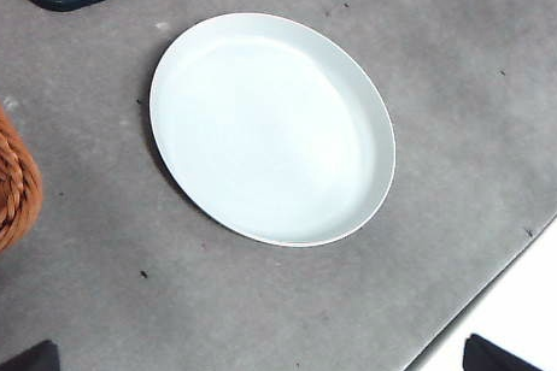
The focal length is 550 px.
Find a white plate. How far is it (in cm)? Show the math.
Position in the image: (274, 133)
Endpoints: (179, 37), (365, 222)
Size in the image = √((365 - 179)² + (222 - 37)²) = 262 px
Actual size ≈ 18.7 cm
Distance = focal length × actual size / size in the image = 550 × 18.7 / 262 = 39.3 cm
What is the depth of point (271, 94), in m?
0.416
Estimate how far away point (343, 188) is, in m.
0.409
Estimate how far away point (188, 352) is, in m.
0.331
